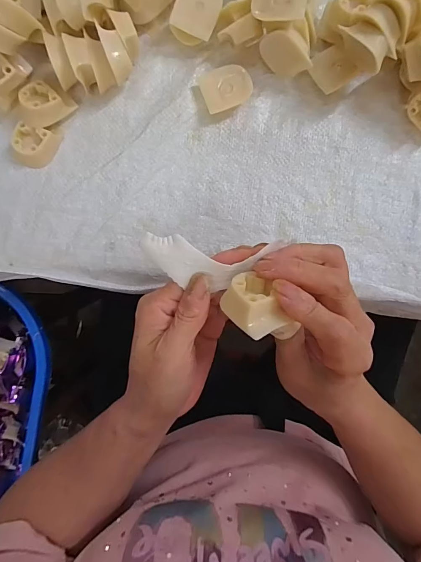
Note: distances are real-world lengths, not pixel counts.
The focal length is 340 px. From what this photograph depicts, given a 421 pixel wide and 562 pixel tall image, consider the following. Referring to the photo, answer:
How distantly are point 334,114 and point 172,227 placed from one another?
0.194m

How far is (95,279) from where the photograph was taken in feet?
1.061

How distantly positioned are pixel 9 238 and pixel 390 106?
1.267ft

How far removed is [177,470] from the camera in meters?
0.317

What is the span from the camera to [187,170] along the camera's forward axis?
12.45 inches

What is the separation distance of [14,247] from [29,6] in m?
0.205

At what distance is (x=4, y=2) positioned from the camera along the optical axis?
0.774 ft

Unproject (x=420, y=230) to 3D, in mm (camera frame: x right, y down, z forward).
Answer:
(203, -50, 316)

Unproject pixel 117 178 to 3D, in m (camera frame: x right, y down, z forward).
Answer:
(-0.087, -0.099, 0.313)

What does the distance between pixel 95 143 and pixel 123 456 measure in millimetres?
268

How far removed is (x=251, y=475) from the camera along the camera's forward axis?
0.295m

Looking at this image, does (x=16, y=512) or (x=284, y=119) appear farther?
(x=284, y=119)

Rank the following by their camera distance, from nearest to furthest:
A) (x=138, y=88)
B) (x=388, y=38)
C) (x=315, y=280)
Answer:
(x=315, y=280) → (x=388, y=38) → (x=138, y=88)

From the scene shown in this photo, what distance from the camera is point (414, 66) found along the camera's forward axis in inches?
10.66

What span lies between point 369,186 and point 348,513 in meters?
0.285

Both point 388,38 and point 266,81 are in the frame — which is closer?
point 388,38

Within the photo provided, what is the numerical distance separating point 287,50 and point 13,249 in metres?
0.307

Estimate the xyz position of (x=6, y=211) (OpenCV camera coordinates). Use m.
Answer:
(-0.188, -0.067, 0.315)

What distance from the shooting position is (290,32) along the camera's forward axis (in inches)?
10.53

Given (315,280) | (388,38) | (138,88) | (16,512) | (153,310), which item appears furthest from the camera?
(138,88)

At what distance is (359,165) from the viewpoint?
31.7cm

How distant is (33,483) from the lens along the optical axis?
0.283m
